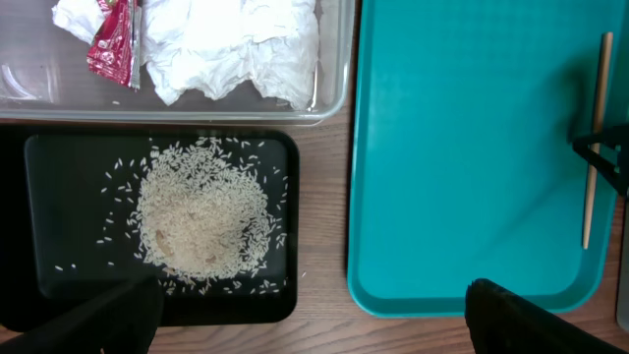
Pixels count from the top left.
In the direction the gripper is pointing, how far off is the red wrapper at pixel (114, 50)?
That'd be 7.8 inches.
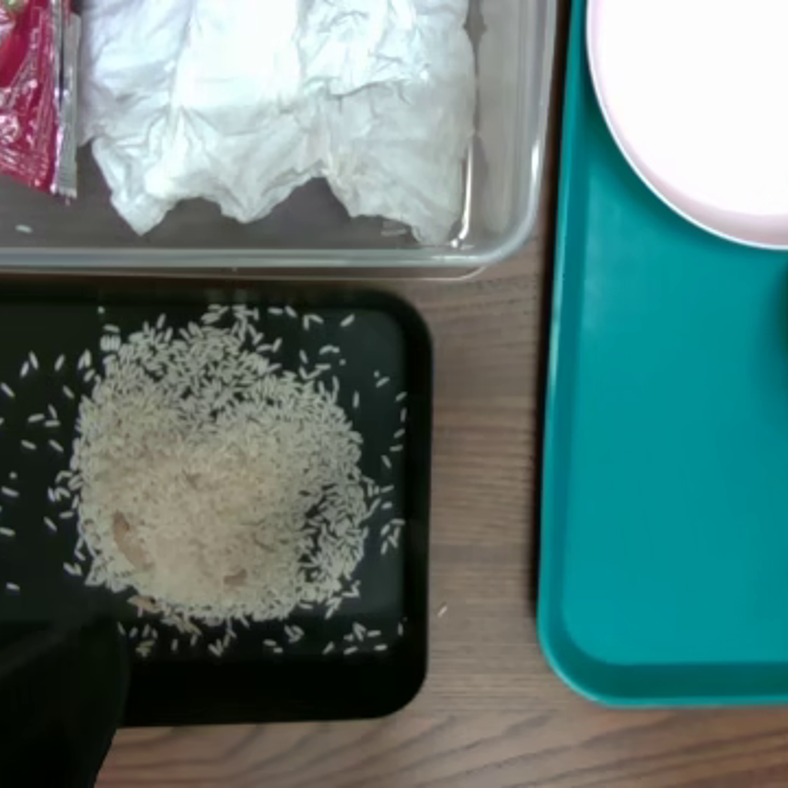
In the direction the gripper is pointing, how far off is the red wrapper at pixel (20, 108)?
That'd be 7.8 inches.
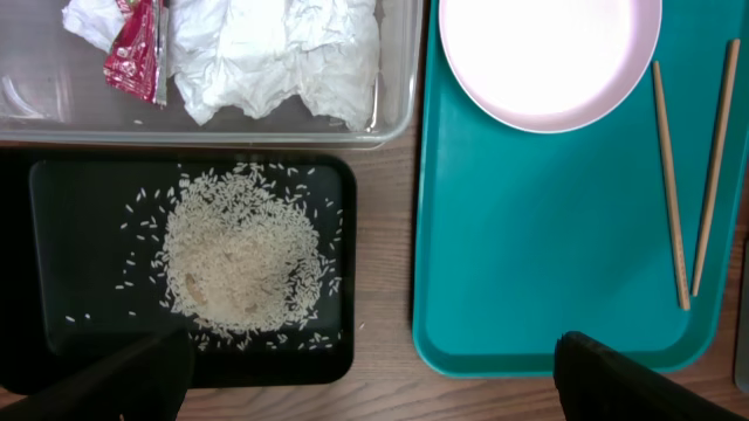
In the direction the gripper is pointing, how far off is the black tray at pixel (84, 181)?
That'd be 8.4 inches.
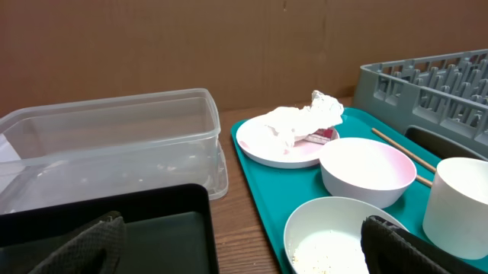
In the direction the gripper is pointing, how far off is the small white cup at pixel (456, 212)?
That'd be 4.1 inches.
